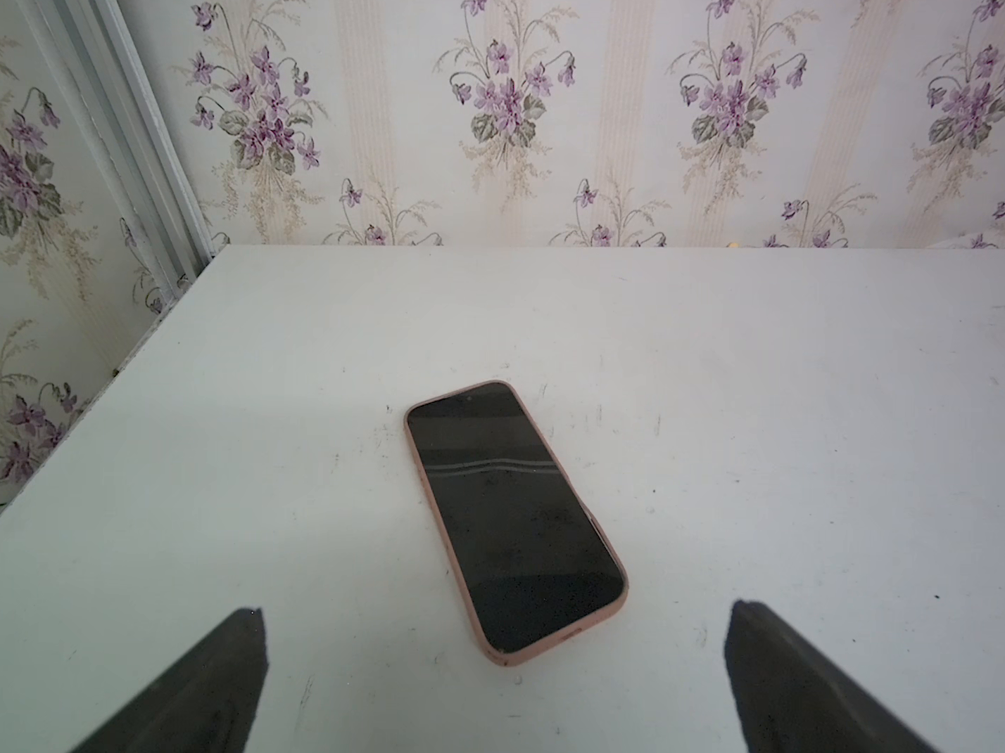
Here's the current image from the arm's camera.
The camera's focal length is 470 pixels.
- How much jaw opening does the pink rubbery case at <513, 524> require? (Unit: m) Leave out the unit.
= 0.072
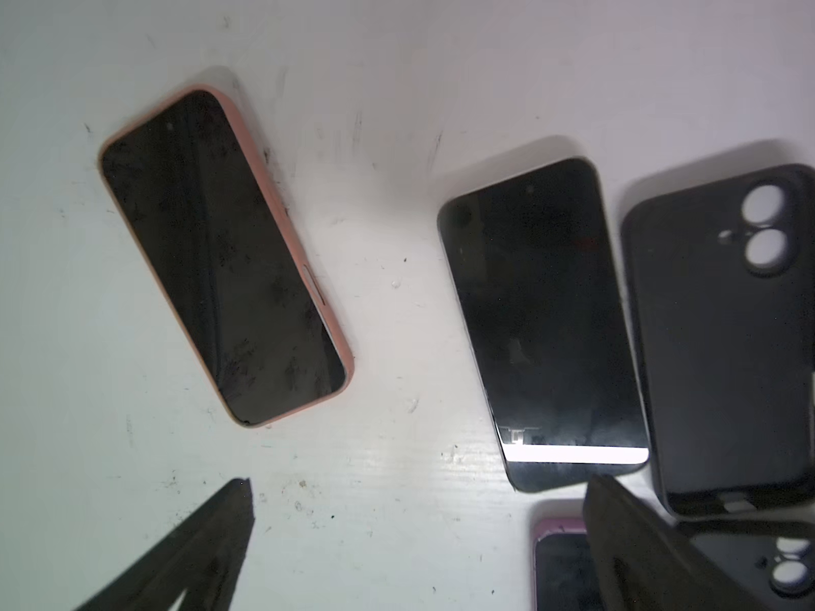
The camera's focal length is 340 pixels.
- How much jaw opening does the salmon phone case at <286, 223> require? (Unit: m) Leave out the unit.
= 0.076
